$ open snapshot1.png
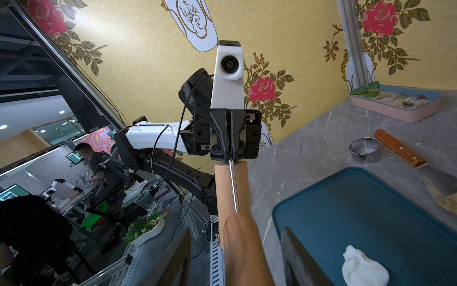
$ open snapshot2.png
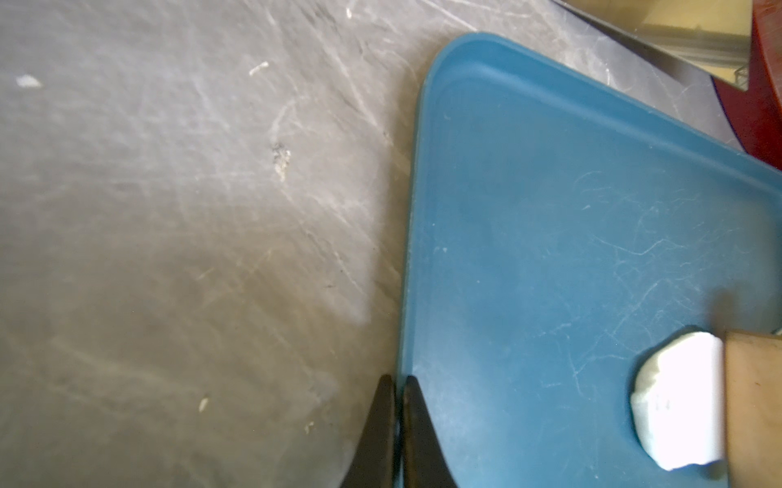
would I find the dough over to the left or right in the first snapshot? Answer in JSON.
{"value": "right"}
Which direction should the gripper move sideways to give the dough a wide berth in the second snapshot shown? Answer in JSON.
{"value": "left"}
